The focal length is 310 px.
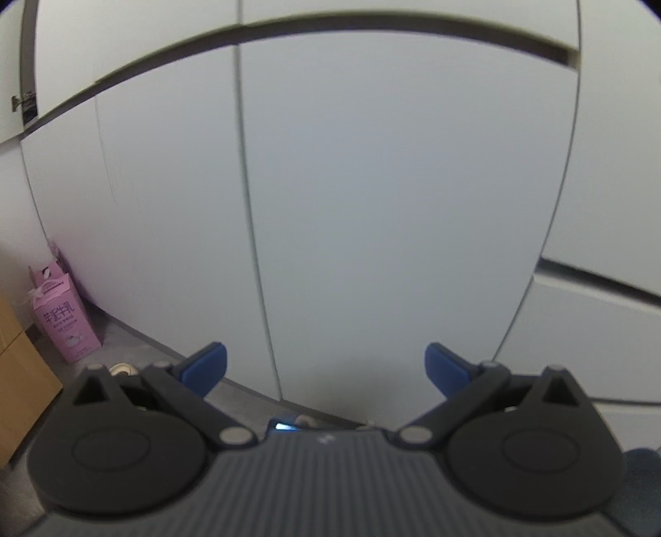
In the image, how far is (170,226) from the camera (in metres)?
0.446

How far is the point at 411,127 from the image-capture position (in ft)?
0.824

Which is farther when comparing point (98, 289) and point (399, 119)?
point (98, 289)

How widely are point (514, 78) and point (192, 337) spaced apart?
2.318 feet

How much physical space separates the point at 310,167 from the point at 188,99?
0.188 m

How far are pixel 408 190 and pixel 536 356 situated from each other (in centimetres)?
27.6

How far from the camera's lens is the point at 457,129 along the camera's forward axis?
237 mm

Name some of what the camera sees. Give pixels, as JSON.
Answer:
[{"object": "pink carton", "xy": [66, 322]}]

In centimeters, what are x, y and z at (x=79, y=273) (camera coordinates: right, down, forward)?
(-83.6, -0.6, 76.7)

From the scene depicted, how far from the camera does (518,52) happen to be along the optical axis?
0.174m

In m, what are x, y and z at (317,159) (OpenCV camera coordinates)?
(-0.016, -0.119, 0.302)

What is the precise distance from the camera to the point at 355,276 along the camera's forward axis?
37.0 centimetres

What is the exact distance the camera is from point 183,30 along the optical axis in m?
0.249

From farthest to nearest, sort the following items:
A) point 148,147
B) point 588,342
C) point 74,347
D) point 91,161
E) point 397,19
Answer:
1. point 74,347
2. point 91,161
3. point 148,147
4. point 588,342
5. point 397,19

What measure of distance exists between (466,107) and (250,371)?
0.587 m

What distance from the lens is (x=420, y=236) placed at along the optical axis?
1.018 feet

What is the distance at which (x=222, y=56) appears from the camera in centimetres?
26.3
